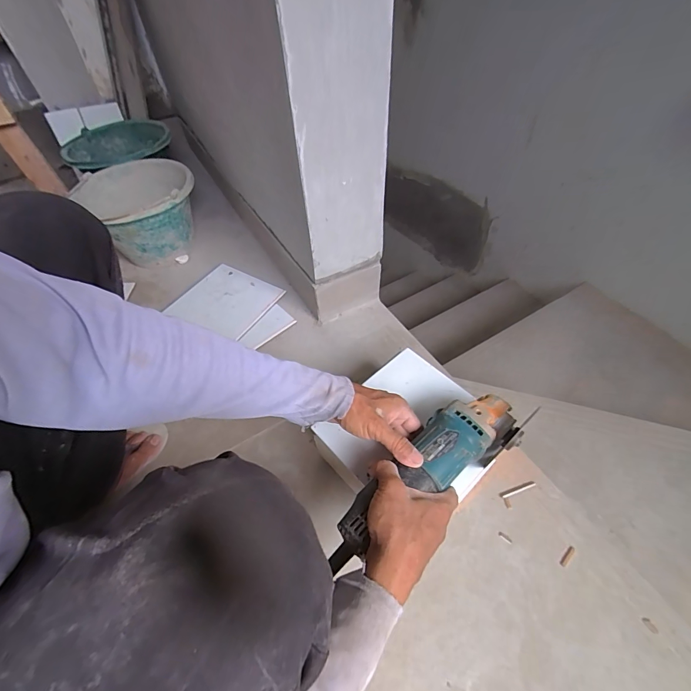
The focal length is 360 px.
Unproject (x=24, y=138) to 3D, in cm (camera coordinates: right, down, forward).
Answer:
(-73.1, -47.1, 82.5)

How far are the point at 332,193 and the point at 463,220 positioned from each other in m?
1.245

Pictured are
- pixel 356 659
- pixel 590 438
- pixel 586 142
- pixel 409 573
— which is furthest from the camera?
pixel 586 142

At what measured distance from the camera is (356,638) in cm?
25.9

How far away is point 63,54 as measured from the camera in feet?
3.055

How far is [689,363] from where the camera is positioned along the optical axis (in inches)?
36.94

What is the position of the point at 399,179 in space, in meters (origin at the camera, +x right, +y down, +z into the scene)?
(0.269, -0.822, 1.790)

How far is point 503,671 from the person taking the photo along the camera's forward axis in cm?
40.8

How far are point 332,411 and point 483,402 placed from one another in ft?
0.601

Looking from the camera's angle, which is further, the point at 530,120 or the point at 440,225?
the point at 440,225

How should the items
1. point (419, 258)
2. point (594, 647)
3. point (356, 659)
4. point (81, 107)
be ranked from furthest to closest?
1. point (419, 258)
2. point (81, 107)
3. point (594, 647)
4. point (356, 659)

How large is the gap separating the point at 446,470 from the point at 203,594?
11.40 inches

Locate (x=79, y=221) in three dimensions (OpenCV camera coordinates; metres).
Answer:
(-0.265, -0.124, 0.360)

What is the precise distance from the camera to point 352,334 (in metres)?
0.734

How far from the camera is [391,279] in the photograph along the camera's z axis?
7.108 feet

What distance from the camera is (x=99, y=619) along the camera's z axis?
145mm

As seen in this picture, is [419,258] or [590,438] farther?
[419,258]

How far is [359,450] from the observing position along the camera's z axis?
1.557 feet

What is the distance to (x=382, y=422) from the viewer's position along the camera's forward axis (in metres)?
0.389

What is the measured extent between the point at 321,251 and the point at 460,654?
580 mm

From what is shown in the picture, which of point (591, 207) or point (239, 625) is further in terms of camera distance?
point (591, 207)

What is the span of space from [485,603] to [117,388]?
48.4cm

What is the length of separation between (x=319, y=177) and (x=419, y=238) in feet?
4.927
